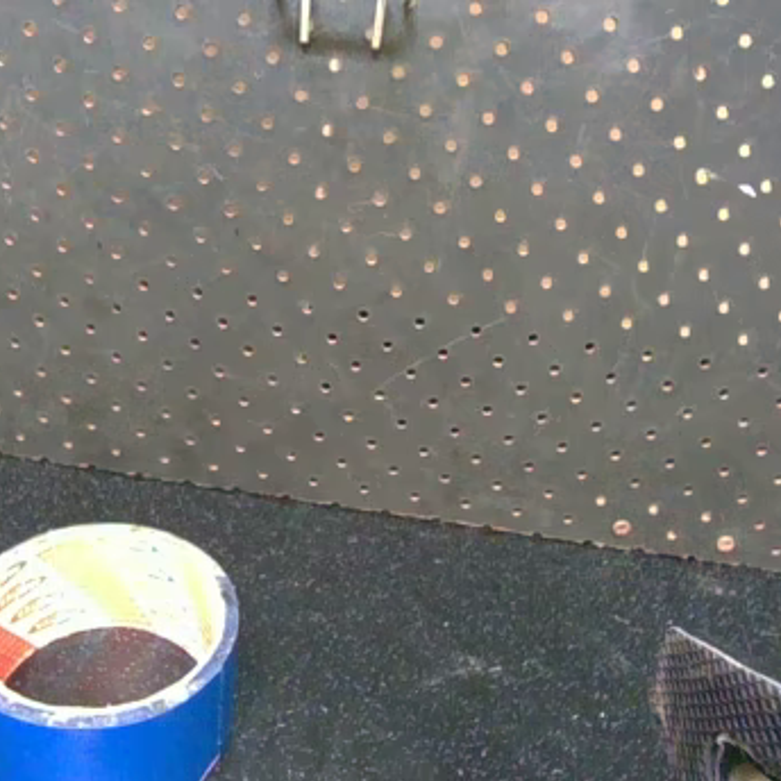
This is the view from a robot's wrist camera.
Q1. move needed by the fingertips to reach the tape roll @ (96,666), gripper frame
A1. left by 83mm, down by 145mm, forward by 130mm

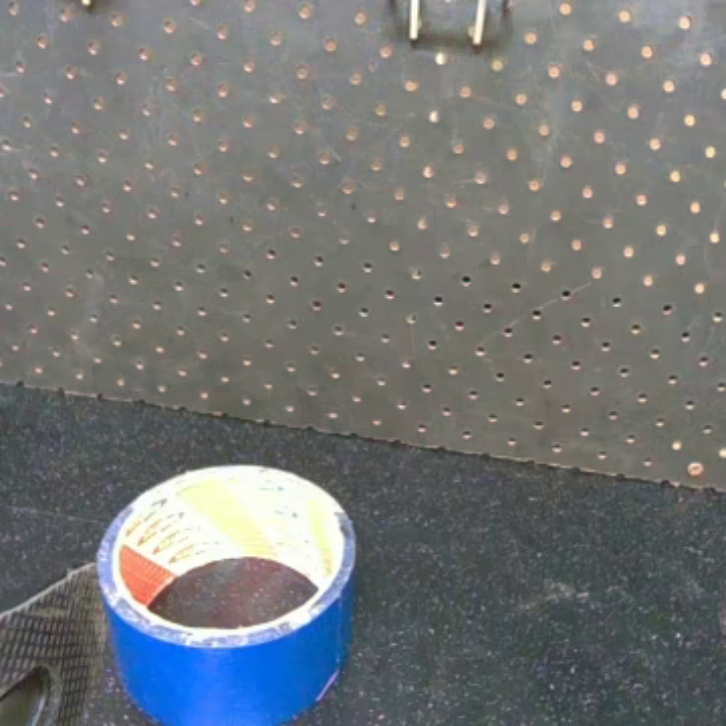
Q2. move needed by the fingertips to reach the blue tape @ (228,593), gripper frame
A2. left by 83mm, down by 145mm, forward by 129mm

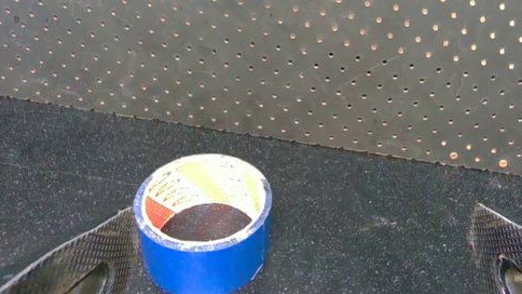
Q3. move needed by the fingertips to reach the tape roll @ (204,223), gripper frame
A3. left by 83mm, down by 145mm, forward by 128mm

